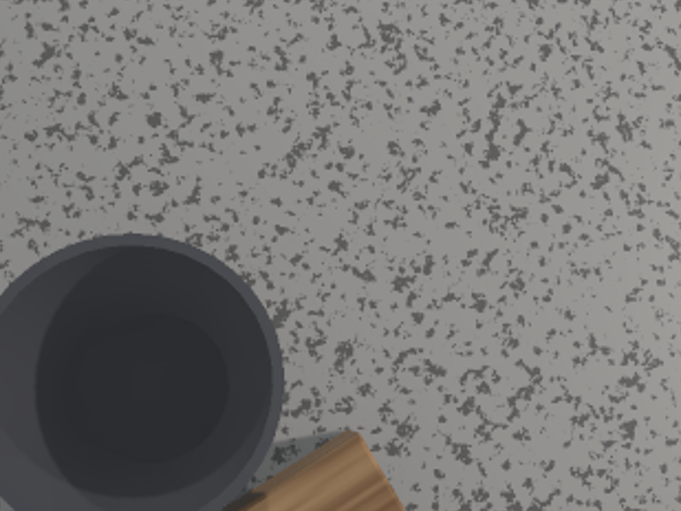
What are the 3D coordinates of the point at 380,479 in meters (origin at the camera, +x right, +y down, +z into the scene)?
(0.012, 0.067, 0.309)

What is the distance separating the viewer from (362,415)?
0.347 metres

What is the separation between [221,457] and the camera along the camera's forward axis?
0.296 meters

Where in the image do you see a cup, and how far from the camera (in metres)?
(124,388), 0.337 metres

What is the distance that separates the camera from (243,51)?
360 mm

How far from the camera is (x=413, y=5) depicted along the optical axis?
0.368m

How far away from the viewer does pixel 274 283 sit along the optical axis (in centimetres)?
35.0

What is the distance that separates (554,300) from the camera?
1.178 ft

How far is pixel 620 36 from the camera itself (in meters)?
0.375

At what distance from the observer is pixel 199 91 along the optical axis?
1.169 ft

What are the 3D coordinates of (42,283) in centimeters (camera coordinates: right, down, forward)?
(-7.4, 0.7, 26.8)
